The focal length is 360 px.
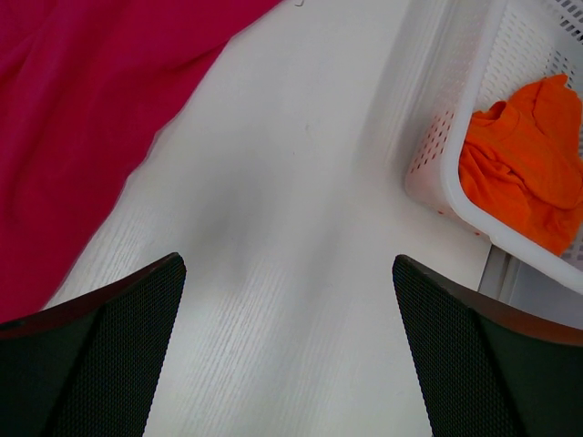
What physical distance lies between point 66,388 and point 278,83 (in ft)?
0.96

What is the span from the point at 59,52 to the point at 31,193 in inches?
4.06

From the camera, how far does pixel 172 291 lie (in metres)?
0.14

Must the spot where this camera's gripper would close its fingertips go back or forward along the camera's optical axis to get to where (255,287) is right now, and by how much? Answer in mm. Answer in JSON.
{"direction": "forward", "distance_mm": 150}

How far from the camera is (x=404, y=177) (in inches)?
13.81

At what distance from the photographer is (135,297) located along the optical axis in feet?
0.34

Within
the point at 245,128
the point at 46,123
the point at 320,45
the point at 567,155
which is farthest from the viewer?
the point at 567,155

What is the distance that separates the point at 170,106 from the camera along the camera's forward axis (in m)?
0.28

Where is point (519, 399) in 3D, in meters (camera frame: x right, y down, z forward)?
(0.043, 0.035, 0.068)

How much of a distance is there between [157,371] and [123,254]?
0.566ft

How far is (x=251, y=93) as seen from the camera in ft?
1.02

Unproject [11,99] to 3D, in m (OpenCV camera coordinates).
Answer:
(-0.195, -0.082, 0.245)

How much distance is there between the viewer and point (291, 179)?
1.034 ft

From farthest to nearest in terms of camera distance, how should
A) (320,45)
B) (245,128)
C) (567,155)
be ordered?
(567,155)
(320,45)
(245,128)

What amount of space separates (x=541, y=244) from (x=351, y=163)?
18.8cm

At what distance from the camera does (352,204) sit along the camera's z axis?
0.33 metres

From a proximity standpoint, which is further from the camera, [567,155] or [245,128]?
[567,155]

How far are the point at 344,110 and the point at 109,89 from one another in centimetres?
19.9

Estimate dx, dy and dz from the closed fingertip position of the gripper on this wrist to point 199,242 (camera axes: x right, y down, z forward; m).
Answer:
(-0.073, 0.002, 0.139)

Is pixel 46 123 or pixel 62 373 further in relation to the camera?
pixel 46 123

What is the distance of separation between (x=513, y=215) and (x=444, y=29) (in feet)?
0.70

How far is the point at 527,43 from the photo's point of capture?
0.41 meters

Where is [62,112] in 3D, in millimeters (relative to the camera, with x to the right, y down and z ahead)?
(-165, -76, 252)

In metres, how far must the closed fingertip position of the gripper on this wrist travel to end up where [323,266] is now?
0.17

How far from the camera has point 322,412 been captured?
31.0 centimetres

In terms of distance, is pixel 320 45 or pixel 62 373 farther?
pixel 320 45

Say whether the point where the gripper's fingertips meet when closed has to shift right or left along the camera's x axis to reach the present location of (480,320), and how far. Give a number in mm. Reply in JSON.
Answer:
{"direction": "right", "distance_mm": 47}
